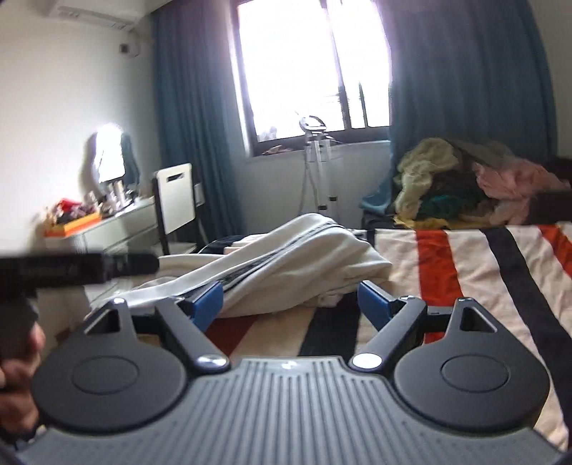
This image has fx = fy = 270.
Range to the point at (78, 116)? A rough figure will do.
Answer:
Approximately 134 centimeters.
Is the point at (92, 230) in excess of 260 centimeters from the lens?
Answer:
No.
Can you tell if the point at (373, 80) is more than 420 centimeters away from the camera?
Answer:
No.
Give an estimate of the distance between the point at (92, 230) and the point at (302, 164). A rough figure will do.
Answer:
Approximately 146 centimeters.
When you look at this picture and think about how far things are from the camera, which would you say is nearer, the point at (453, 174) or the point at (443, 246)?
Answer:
The point at (443, 246).
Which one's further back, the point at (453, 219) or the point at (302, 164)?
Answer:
The point at (302, 164).
